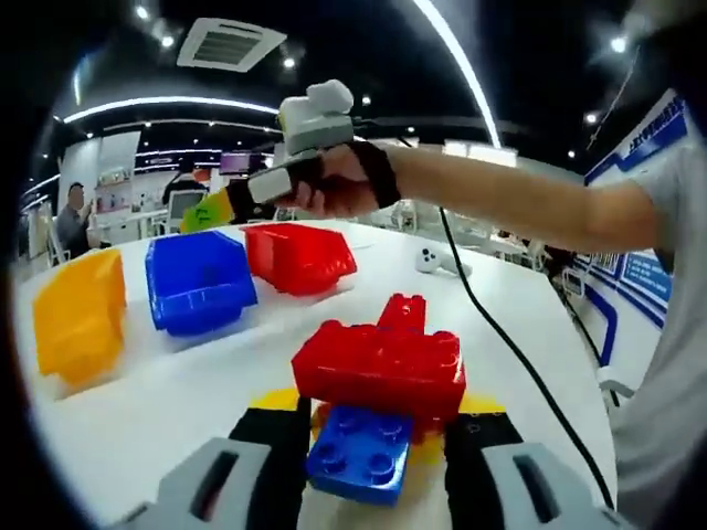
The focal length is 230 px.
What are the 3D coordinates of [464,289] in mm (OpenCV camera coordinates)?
(181, 9, 425)

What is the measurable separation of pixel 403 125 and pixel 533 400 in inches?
200.07

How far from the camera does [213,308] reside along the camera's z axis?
0.610 ft

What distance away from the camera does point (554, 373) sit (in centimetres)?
19.1

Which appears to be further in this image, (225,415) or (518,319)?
(518,319)

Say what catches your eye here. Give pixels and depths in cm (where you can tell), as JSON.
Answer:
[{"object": "blue studded block", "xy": [357, 456], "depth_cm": 6.9}, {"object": "white table", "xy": [188, 381], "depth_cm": 12.9}, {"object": "black cable", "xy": [500, 331]}, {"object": "smaller red block", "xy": [403, 314]}]

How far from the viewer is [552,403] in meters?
0.146

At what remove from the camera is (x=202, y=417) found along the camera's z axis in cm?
10.5

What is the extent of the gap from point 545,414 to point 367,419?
0.569 feet

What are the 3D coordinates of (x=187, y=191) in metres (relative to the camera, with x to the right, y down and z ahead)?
(-1.824, -0.934, 1.634)

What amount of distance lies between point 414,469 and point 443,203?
22.7 centimetres

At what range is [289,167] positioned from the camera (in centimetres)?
17.2

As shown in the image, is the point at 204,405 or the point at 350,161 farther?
the point at 350,161

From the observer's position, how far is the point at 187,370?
0.452 ft

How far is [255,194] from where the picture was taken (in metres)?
0.170

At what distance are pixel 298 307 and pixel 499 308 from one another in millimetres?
320

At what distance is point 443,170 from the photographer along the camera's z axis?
19.6cm

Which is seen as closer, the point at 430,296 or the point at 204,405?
the point at 204,405
